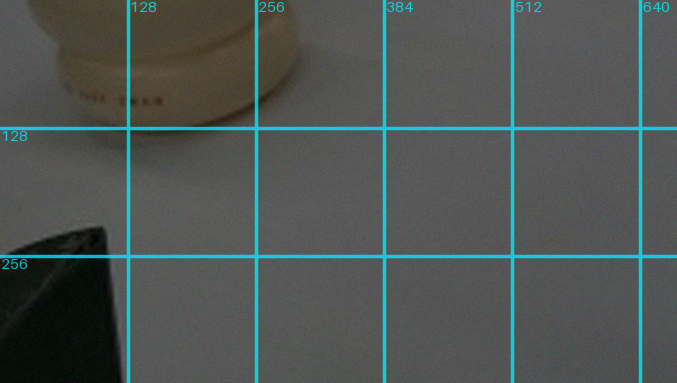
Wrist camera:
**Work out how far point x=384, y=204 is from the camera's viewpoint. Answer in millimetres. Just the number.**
251

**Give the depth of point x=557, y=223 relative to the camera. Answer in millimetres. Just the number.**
232

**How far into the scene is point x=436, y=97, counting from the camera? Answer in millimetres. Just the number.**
300

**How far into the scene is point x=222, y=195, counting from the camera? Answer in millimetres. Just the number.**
269

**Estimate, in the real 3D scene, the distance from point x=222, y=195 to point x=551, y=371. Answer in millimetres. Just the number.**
132

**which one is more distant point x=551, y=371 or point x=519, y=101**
point x=519, y=101

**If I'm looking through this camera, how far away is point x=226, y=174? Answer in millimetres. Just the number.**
279

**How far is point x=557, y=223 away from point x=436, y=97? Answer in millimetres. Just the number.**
87

